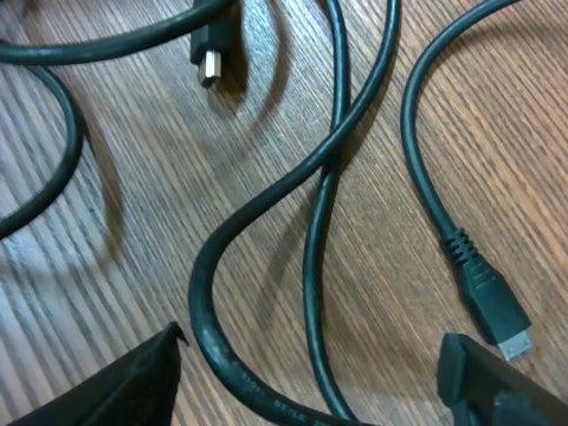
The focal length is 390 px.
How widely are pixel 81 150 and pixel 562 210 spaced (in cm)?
17.7

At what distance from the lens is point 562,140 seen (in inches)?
5.20

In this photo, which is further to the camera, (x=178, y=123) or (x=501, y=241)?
(x=178, y=123)

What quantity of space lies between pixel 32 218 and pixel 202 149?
2.39 inches

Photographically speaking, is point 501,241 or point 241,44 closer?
point 501,241

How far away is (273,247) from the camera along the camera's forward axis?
13.8 centimetres

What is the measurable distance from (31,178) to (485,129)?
6.76 inches

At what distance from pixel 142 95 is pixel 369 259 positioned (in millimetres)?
107

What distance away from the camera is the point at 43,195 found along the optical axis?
134 millimetres

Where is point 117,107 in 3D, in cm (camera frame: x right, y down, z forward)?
(-6.4, -4.1, 15.3)

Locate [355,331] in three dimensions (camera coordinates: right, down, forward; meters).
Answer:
(0.025, 0.041, 0.130)

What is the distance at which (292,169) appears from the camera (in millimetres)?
132

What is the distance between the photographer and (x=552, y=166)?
13.1cm

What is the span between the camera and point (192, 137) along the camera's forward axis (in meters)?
0.148

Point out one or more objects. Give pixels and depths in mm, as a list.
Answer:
- metal-tipped plug [497, 314]: 117 mm

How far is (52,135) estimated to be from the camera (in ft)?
0.507

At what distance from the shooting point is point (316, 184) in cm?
14.0
